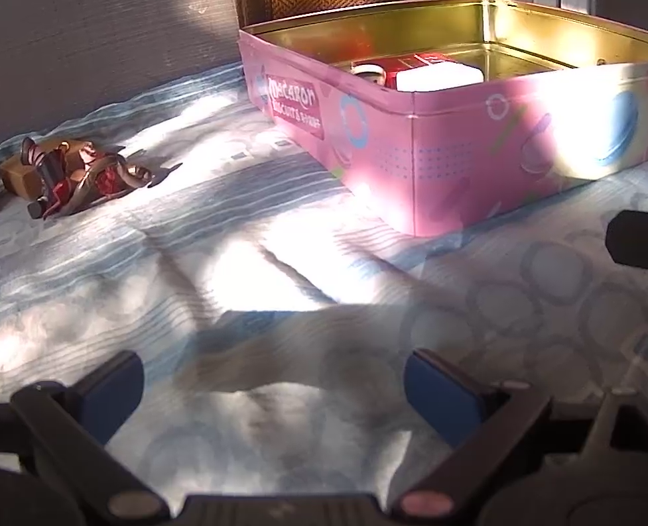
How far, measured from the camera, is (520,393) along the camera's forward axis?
0.310 ft

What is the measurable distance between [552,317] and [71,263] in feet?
0.753

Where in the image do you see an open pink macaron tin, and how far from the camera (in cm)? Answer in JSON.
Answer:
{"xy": [469, 145], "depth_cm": 20.9}

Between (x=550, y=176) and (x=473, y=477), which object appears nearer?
(x=473, y=477)

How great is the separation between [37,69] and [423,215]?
0.373 metres

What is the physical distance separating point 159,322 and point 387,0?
18.82 inches

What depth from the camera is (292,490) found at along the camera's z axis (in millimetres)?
129

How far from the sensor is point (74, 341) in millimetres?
187

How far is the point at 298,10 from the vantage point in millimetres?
463

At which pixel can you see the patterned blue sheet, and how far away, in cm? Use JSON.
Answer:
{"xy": [202, 265], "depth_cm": 22.1}

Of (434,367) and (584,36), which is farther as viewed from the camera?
(584,36)

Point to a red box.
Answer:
(421, 63)

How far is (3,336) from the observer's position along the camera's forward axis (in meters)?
0.192

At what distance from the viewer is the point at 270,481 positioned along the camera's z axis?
13.2cm

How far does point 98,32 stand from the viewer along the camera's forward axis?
0.385 metres

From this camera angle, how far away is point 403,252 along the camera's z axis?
218mm

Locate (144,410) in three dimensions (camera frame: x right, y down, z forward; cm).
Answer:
(-6.0, 5.1, 15.5)

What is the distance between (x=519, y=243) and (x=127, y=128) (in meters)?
0.351

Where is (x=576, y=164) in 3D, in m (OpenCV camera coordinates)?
(0.140, -0.052, 0.244)

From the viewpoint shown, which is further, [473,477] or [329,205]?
[329,205]
